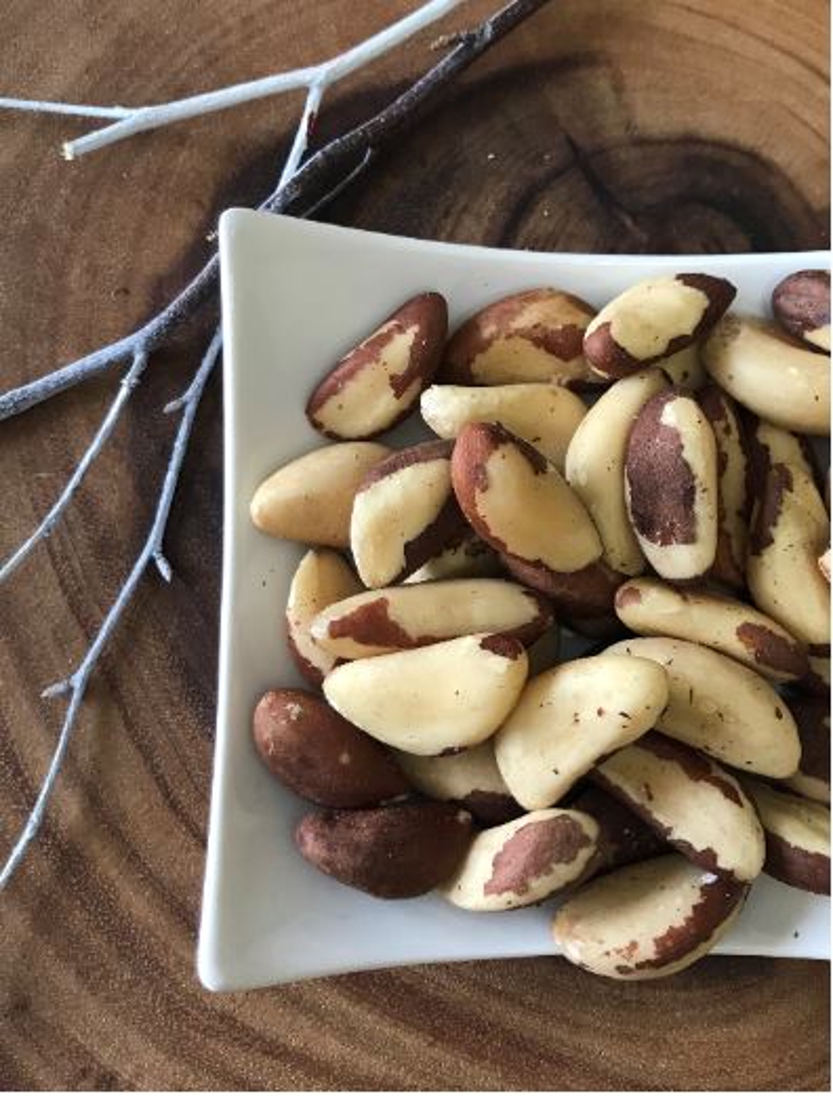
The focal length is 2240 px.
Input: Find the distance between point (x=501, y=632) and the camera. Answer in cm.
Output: 38.0 centimetres
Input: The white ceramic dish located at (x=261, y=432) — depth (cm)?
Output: 39.7 centimetres
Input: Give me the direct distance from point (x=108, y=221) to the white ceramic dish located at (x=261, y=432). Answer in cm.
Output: 6.1 centimetres
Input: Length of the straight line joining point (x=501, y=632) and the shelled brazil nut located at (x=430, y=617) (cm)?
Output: 1.2 centimetres
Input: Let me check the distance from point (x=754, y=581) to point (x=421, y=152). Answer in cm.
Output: 10.9 centimetres
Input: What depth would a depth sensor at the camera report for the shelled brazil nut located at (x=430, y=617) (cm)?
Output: 38.0 centimetres
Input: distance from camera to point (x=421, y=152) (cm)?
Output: 43.0 centimetres
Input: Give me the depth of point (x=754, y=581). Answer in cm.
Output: 38.7 centimetres
